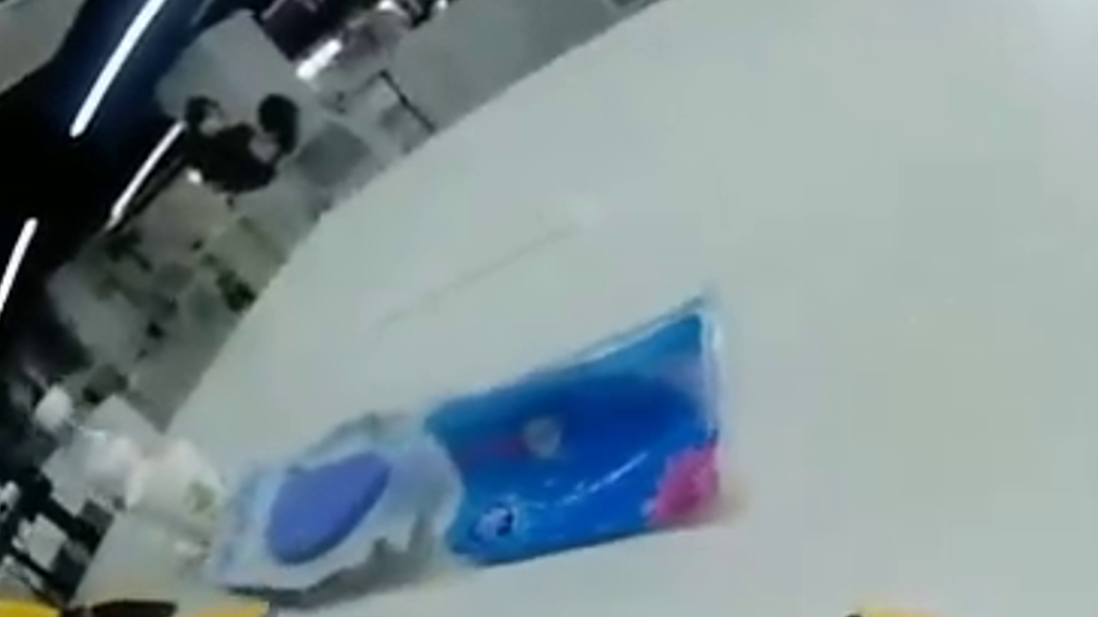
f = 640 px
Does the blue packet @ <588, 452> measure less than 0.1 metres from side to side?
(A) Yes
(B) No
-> A
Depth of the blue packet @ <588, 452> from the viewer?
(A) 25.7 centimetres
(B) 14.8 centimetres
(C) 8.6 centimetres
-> A
